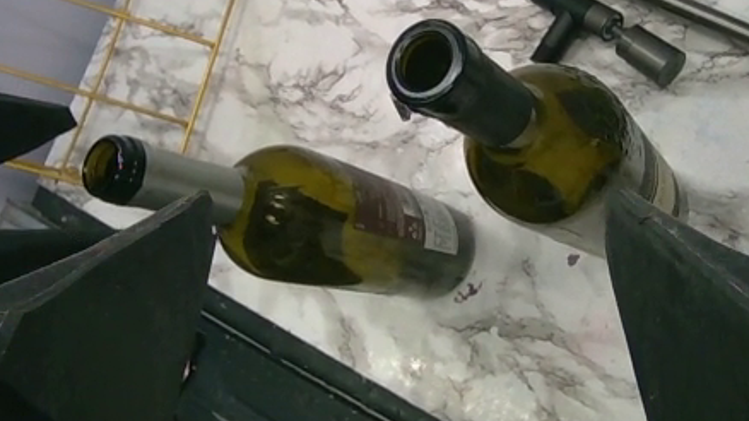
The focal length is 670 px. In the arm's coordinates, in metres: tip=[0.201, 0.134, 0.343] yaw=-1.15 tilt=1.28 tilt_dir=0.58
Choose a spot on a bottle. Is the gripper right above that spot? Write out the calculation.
Bottle: at (551, 139)
Where the gripper would land: (677, 314)
Error right in the picture ~ -0.003 m
Error up in the picture ~ 0.053 m
Picture right, in the arm's axes = (cos(yaw), sin(yaw)) = (cos(-1.15), sin(-1.15)) = (0.408, -0.913)
Picture up, in the arm's axes = (-sin(yaw), cos(yaw)) = (0.913, 0.408)
Move = error right * picture right + error up * picture up = -0.003 * (0.408, -0.913) + 0.053 * (0.913, 0.408) = (0.047, 0.024) m
Goal = tip + move = (0.201, 0.134) + (0.047, 0.024) = (0.248, 0.158) m
Length of the move = sqrt(0.047**2 + 0.024**2) = 0.053 m
Lined up (within 0.02 m)? 0.053 >= 0.02, so no
